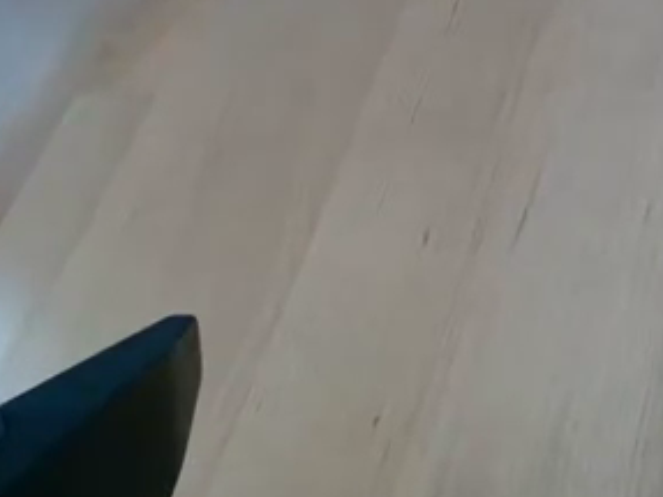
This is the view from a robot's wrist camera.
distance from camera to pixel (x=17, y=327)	248 mm
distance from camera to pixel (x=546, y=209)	175 mm
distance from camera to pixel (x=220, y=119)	249 mm
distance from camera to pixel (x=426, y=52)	218 mm
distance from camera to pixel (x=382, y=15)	236 mm
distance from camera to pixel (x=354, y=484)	166 mm
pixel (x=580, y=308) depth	159 mm
